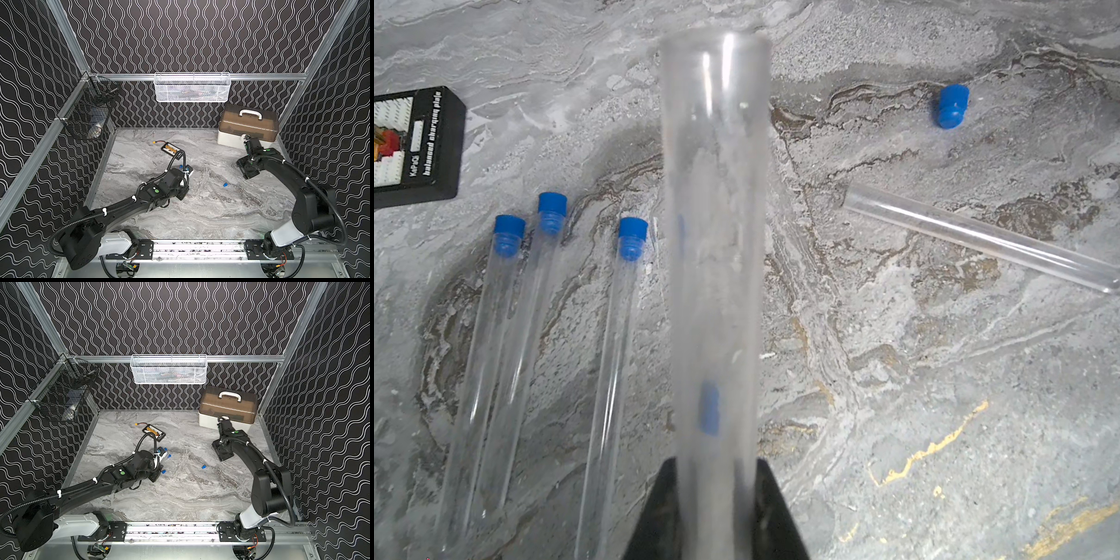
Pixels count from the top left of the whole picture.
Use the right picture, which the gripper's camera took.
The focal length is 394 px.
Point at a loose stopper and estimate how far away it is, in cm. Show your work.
Pixel: (952, 105)
Edges: (951, 128), (955, 84)
Apparent span = sqrt((955 - 951)^2 + (128 - 84)^2) = 44 px
Real span: about 2.7 cm
Distance from the camera = focal length * real span / apparent span = 394 * 2.7 / 44 = 24.2 cm
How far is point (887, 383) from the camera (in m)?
0.200
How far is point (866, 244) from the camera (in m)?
0.223
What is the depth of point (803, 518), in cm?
18.4
